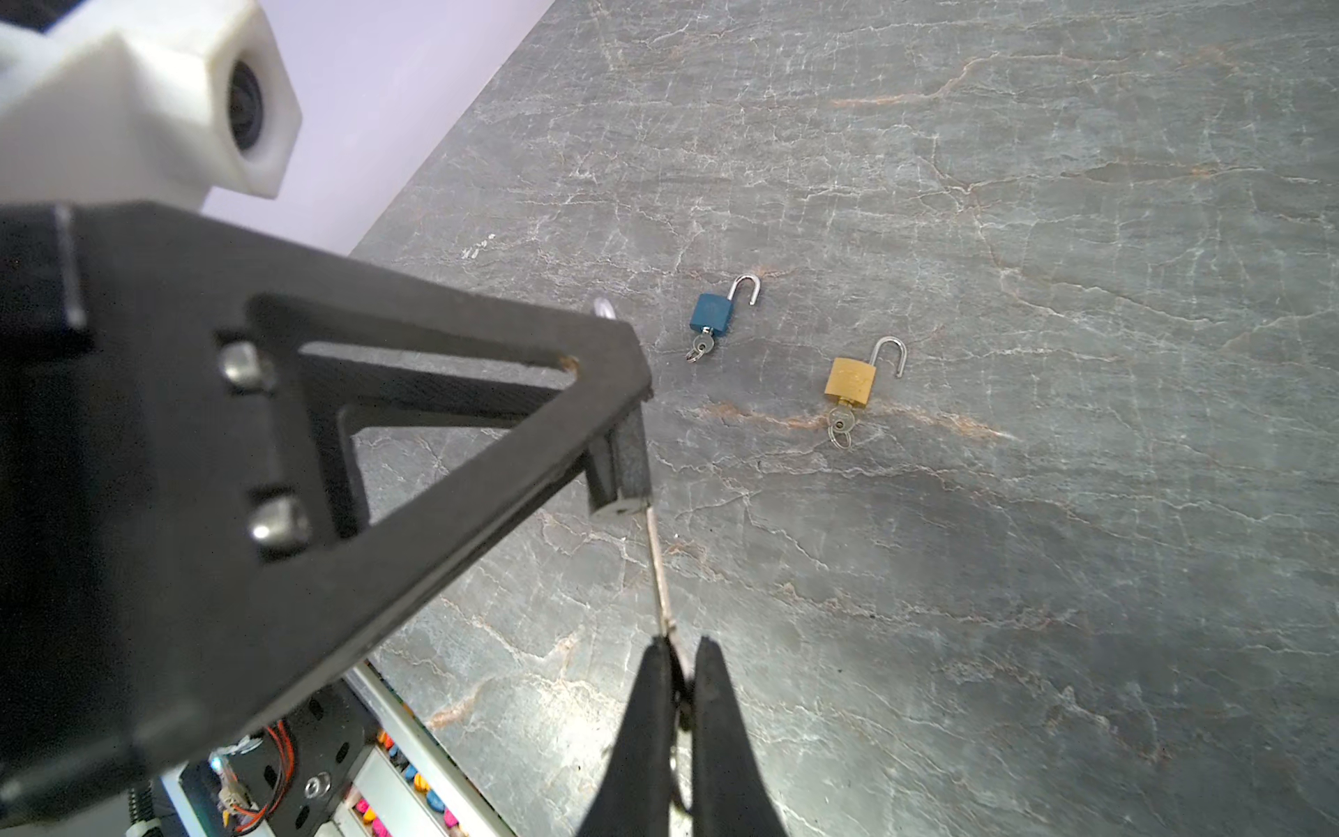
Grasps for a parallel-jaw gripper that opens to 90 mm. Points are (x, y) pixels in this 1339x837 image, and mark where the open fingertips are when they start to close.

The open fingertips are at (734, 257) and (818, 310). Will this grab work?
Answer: No

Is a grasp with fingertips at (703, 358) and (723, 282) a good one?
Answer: No

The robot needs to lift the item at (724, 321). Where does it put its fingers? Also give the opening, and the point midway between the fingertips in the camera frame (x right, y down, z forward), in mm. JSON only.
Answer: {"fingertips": [[680, 289], [753, 349]], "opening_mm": 76, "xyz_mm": [27, -57, 333]}

